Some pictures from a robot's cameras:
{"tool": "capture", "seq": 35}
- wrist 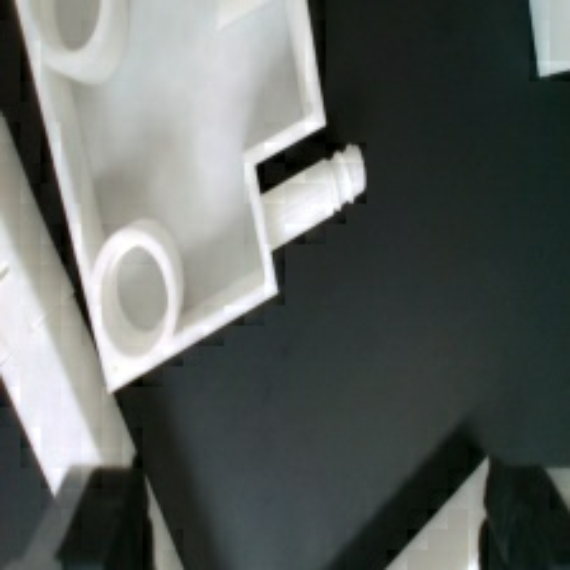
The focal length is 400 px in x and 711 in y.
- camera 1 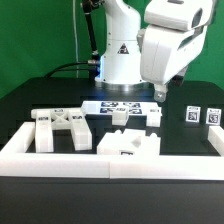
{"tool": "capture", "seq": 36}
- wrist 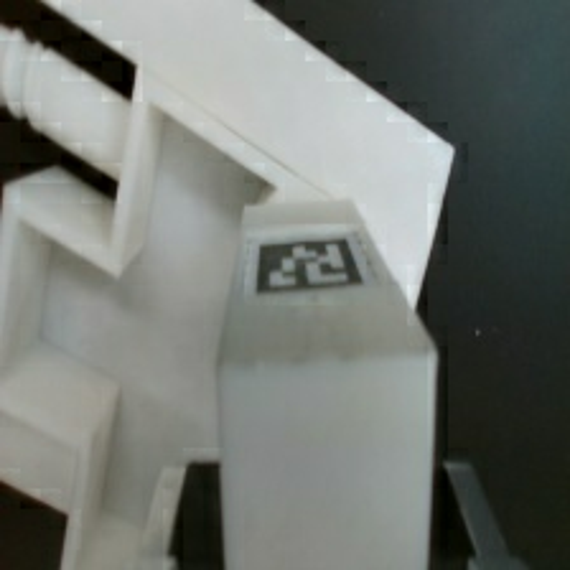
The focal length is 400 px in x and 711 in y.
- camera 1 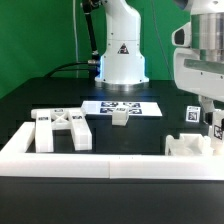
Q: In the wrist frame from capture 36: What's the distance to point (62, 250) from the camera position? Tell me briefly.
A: I'd say 5.7 in.
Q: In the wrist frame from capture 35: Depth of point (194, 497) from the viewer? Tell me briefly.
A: The depth is 7.9 in.
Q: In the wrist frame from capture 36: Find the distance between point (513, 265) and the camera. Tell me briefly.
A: The depth is 6.1 in.
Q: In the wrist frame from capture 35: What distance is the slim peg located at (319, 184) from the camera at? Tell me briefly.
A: Close to 6.9 in.
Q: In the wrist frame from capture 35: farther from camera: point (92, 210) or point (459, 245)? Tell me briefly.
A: point (459, 245)
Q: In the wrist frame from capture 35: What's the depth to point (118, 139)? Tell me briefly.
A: The camera is 7.0 in from point (118, 139).
